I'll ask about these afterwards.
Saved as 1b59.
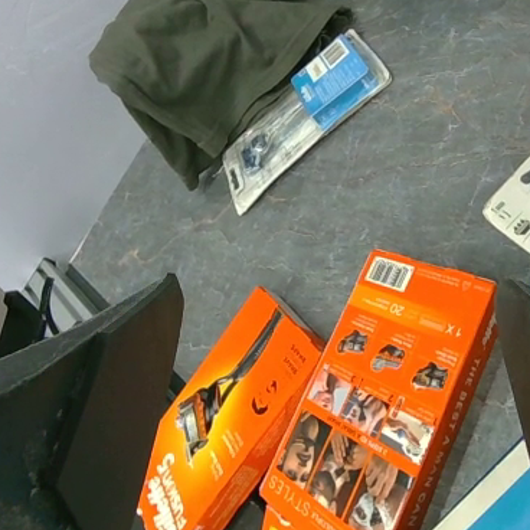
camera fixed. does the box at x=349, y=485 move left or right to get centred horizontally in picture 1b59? left
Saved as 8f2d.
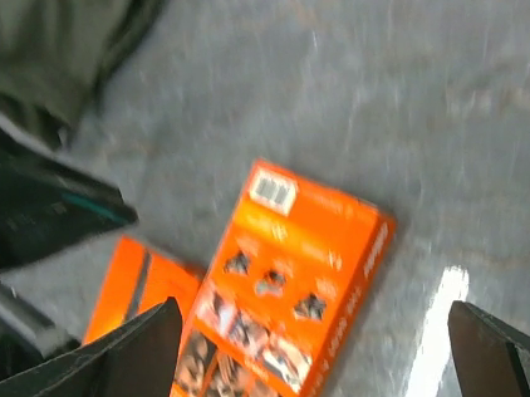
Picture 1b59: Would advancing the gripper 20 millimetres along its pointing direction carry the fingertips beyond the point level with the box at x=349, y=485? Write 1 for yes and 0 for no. 1
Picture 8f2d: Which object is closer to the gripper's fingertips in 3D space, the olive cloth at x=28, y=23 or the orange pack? the orange pack
